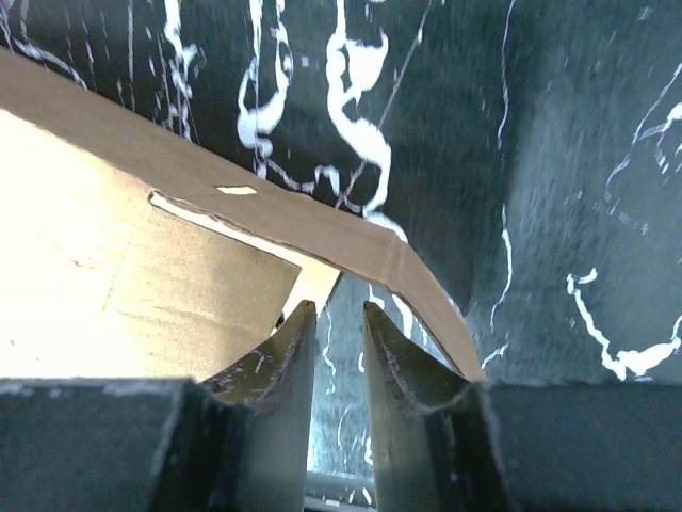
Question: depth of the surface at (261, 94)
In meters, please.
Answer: Around 0.168 m.

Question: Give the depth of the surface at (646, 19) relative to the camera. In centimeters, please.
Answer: 13.4 cm from the camera.

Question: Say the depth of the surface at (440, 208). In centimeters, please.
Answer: The depth is 16.7 cm.

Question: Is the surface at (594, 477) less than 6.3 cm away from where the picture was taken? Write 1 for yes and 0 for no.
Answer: 1

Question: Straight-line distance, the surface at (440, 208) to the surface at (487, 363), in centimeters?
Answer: Straight line: 7.3 cm.

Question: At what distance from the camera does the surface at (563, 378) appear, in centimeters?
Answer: 17.9 cm, roughly.

